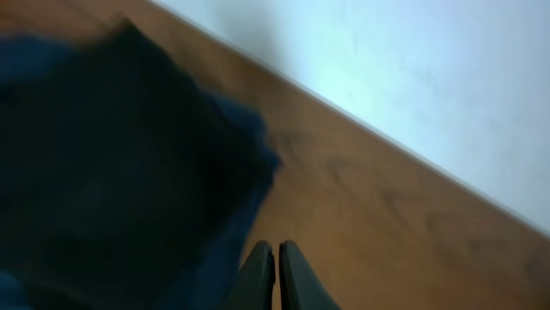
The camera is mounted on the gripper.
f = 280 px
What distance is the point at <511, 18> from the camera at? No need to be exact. It's roughly 27 cm from the lens.
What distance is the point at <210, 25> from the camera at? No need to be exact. It's roughly 42 cm from the lens.
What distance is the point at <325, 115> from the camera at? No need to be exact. It's roughly 48 cm from the lens.
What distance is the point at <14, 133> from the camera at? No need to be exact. It's roughly 20 cm from the lens.
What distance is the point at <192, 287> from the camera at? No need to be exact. It's roughly 25 cm from the lens.
